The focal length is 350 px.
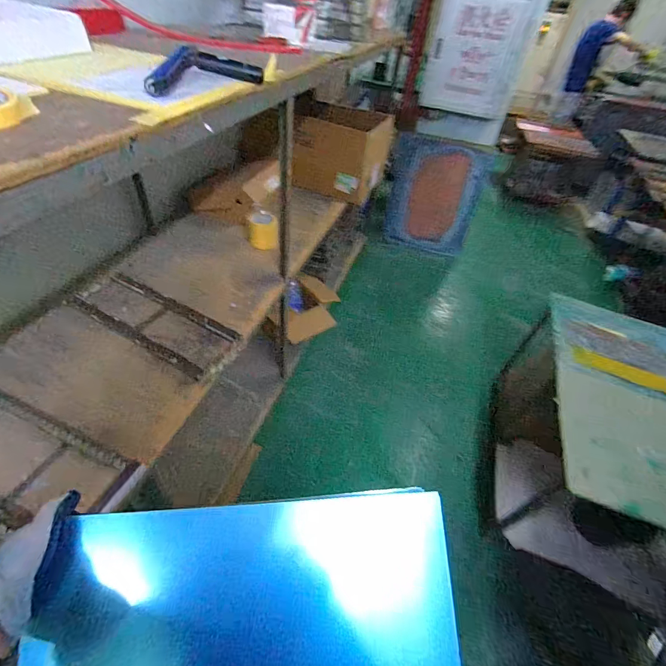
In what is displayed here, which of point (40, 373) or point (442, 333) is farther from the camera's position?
point (442, 333)

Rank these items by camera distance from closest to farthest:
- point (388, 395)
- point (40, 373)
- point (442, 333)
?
point (40, 373) < point (388, 395) < point (442, 333)

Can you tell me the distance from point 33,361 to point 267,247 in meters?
0.803

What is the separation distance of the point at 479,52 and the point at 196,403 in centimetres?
239.5

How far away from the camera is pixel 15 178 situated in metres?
0.346

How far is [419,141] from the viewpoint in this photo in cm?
238.0

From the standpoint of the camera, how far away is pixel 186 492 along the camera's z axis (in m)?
1.220

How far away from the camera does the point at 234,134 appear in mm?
1497

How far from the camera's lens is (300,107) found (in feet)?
5.094

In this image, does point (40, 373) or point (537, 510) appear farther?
point (537, 510)

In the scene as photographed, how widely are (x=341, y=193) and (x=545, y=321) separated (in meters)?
1.117

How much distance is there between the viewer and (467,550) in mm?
1370

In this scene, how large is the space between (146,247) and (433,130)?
2008 millimetres

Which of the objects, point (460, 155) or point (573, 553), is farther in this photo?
point (460, 155)

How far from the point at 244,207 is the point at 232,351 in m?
0.706

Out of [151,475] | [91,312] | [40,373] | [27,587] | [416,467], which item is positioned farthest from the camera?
[416,467]

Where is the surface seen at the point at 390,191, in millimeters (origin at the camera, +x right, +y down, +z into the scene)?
(427, -1051, 2565)

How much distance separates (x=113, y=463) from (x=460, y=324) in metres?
2.100

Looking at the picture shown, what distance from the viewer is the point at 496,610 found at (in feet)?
3.209

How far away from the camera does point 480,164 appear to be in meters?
2.480

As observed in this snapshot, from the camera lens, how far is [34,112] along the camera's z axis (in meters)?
0.450

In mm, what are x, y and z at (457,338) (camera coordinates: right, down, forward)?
(780, 32, 2180)

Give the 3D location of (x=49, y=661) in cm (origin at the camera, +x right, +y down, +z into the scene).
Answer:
(-32.8, 38.0, 40.1)
